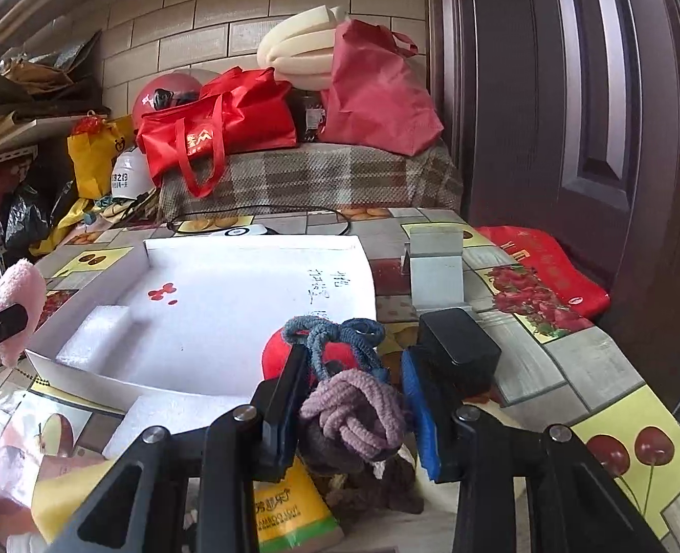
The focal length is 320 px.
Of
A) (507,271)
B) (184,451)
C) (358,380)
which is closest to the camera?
(184,451)

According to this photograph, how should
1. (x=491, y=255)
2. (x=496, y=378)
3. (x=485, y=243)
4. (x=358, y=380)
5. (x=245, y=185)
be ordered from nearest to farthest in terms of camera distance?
(x=358, y=380), (x=496, y=378), (x=491, y=255), (x=485, y=243), (x=245, y=185)

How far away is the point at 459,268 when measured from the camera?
302mm

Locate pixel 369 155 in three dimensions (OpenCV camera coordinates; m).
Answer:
(0.061, -0.254, 0.632)

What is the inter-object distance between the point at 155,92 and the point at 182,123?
7.97 inches

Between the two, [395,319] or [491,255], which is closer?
[395,319]

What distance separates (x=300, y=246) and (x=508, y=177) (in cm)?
55.5

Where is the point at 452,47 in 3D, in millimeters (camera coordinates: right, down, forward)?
(275, -577, 605)

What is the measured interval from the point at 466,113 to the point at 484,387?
0.675m

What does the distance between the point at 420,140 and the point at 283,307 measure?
0.471 m

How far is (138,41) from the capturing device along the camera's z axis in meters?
0.723

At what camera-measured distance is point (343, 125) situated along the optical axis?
0.636m

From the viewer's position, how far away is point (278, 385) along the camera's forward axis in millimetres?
89

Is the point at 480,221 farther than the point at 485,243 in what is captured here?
Yes

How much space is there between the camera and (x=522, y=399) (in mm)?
186

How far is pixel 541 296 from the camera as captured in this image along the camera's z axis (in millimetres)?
292

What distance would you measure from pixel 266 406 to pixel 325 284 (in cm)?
26.2

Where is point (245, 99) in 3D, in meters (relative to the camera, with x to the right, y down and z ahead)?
(-0.211, -0.383, 0.590)

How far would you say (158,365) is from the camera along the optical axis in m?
0.223

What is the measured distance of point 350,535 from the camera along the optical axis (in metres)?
0.117

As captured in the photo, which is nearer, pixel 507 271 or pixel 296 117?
pixel 507 271

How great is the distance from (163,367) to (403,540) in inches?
8.35

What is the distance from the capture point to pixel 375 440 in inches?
3.02
